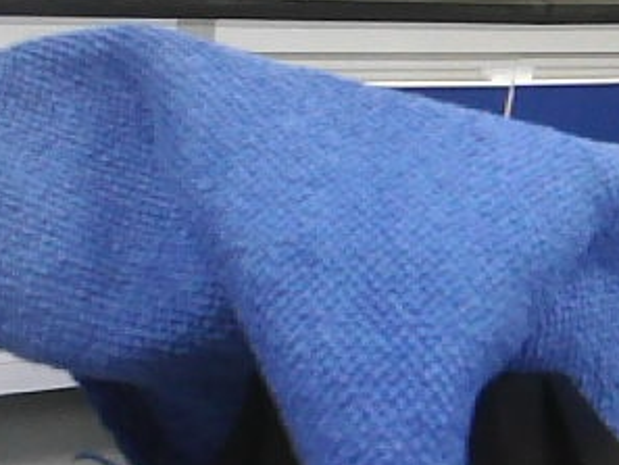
The distance from the camera to point 524,301 is 106 millimetres.
Measured from the camera, the farther of the blue cloth at 265,251 and point 547,9 is point 547,9.
Seen from the camera, point 313,94 lies at a depth of 120 millimetres.
